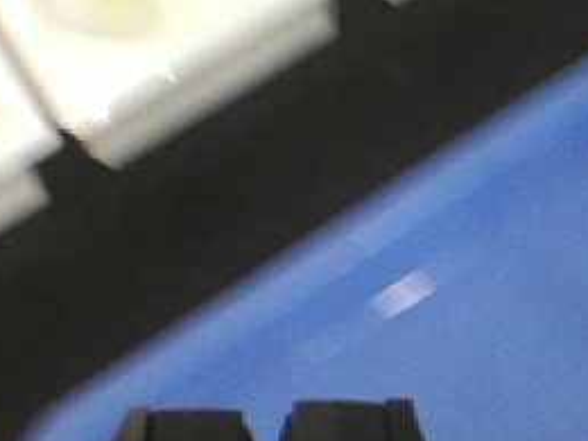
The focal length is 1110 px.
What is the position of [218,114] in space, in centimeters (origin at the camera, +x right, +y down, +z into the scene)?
(-3.5, -5.0, 51.8)

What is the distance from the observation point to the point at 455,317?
43.9cm

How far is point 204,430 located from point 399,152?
39.5 cm

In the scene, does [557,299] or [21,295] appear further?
[21,295]

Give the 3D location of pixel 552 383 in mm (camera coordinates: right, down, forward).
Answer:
(96, 61, 419)

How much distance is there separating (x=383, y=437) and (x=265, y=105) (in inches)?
16.53

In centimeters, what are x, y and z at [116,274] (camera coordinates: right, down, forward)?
(-7.6, 2.3, 47.3)

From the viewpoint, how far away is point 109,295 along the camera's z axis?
467 millimetres

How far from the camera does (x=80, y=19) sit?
1.830ft

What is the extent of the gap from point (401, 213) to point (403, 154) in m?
0.062

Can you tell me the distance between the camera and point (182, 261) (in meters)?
0.472

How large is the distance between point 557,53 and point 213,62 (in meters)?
0.163

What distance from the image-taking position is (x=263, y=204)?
48.4 cm

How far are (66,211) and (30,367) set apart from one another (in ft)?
0.256

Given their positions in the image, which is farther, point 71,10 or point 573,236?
point 71,10

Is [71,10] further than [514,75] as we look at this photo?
Yes

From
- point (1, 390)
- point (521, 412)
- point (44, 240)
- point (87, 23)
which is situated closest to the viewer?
point (521, 412)

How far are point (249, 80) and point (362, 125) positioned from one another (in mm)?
57

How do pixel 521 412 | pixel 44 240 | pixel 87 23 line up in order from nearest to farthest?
pixel 521 412
pixel 44 240
pixel 87 23

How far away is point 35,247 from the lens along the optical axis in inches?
19.14

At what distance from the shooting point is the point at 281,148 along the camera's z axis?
50.2 cm

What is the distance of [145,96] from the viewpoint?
45.5 cm

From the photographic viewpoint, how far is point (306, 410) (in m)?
0.108
